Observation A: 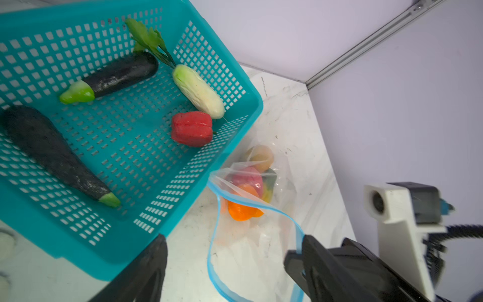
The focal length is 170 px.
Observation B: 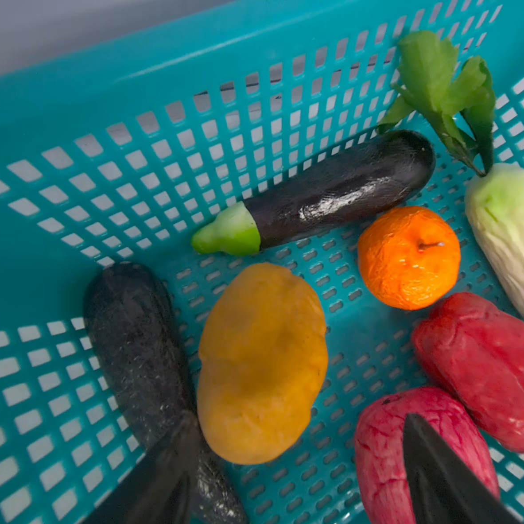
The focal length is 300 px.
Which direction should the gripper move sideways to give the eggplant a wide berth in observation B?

left

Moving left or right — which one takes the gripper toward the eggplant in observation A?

left

